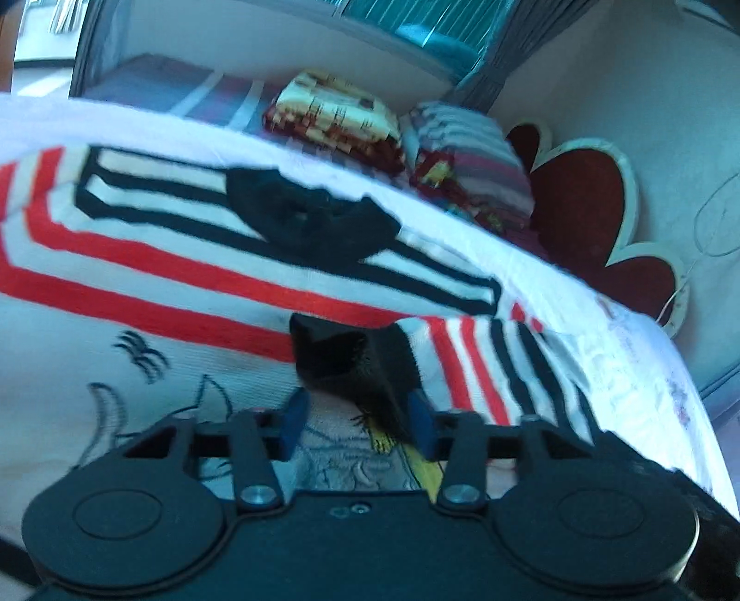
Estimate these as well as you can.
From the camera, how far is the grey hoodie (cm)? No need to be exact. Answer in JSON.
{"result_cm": null}

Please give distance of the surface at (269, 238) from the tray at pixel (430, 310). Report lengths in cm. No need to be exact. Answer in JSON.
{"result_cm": null}

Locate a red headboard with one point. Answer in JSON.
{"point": [582, 203]}

